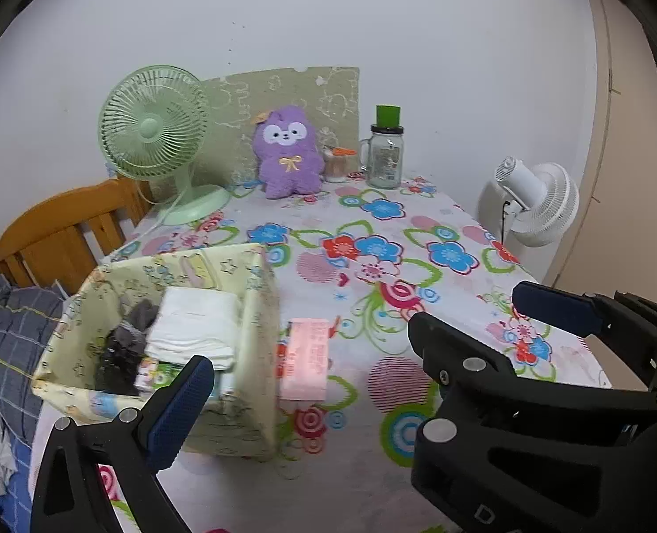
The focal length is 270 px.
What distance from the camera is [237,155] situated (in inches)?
24.37

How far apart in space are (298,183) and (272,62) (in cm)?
31.6

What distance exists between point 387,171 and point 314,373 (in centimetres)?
47.2

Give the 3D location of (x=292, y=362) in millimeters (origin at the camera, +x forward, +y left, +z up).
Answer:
(246, 34, -91)

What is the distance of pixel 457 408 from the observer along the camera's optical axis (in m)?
0.053

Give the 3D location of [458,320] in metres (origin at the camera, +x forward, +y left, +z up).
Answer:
(0.282, -0.149, -0.060)

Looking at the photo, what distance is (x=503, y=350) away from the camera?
242 millimetres

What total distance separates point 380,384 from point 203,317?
0.163m

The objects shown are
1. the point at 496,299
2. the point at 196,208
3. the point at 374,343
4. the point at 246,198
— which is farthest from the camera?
the point at 246,198

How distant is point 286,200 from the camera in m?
0.549

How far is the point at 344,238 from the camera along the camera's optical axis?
423 mm

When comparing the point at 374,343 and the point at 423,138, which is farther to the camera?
the point at 423,138

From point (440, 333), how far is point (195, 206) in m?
0.544

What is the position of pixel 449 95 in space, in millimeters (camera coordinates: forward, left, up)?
(598, -337, 483)

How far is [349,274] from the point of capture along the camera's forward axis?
0.350m

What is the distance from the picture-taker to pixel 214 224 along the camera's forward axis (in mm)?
486

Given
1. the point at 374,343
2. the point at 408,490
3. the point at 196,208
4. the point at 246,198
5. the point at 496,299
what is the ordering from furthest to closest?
1. the point at 246,198
2. the point at 196,208
3. the point at 496,299
4. the point at 374,343
5. the point at 408,490

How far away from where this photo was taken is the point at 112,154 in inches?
13.60

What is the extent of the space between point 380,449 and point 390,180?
0.530m

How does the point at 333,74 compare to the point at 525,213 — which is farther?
the point at 525,213

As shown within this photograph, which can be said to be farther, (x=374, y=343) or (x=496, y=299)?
(x=496, y=299)

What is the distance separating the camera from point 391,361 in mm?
246

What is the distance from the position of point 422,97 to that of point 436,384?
0.697 meters
